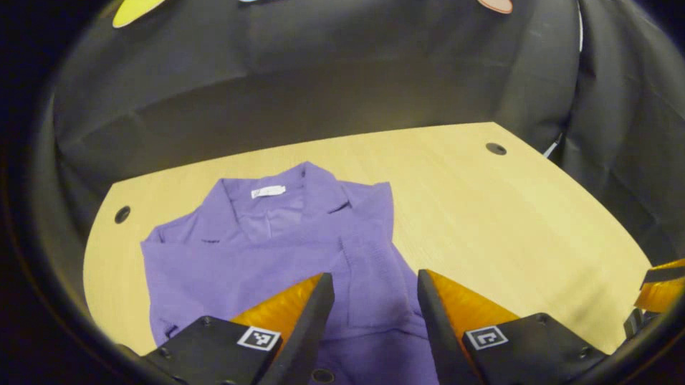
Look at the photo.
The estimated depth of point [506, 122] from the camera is 54.9 centimeters.
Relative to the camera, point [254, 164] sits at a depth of 45.4 centimeters.
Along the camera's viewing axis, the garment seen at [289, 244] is 26.5 centimeters out.
